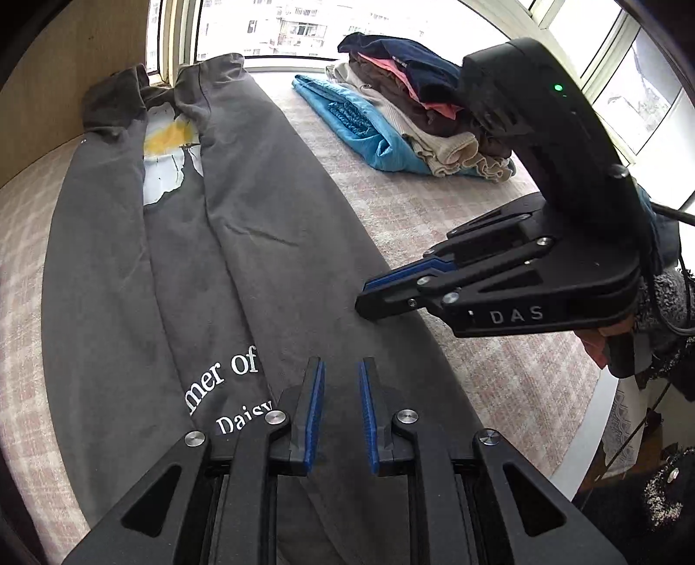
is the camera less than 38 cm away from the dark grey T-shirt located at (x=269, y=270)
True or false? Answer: True.
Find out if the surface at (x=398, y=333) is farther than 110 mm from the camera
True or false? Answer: True.
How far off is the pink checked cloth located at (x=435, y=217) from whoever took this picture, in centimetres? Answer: Around 25.3 cm.
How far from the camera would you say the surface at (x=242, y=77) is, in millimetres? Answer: About 270 mm from the camera.
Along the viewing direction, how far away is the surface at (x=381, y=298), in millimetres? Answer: Estimated at 148 mm.
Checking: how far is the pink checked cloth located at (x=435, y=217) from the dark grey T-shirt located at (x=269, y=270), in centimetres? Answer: 17.7 cm
